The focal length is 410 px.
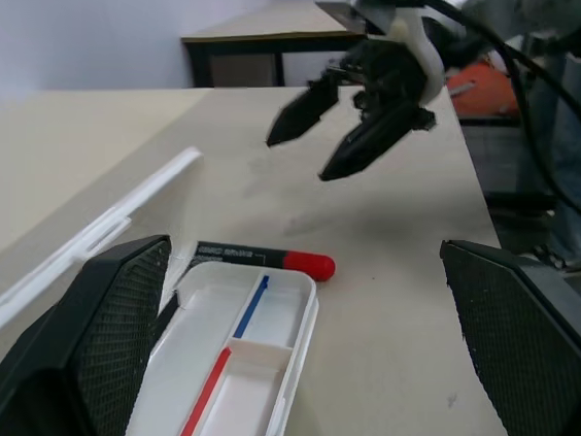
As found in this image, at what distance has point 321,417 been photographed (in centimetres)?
18.3

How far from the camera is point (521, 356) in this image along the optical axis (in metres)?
0.071

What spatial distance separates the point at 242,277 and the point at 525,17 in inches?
10.11

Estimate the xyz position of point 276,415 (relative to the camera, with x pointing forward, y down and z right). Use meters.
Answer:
(0.180, 0.089, -0.006)

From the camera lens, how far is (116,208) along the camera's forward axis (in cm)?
21.6

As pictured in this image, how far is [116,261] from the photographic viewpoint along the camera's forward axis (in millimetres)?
75

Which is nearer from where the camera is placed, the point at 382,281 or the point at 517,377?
the point at 517,377

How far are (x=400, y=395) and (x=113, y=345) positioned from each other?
0.162 m

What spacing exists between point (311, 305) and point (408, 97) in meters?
0.148

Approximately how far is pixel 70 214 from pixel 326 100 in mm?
252

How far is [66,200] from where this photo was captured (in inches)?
15.50

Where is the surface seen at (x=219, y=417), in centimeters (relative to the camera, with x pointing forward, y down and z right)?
(18.4, 9.2, -3.2)

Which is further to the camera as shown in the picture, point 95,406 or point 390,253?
point 390,253

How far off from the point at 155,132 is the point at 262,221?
0.975 ft

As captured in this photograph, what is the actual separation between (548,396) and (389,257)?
0.727 ft

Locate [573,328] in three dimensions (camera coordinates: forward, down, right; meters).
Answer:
(0.062, 0.017, 0.043)

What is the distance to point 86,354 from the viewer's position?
6.0 centimetres

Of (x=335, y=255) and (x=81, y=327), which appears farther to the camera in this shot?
(x=335, y=255)

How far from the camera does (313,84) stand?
0.319 meters

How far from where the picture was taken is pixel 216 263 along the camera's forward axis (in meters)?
0.285

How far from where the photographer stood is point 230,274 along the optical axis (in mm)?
275
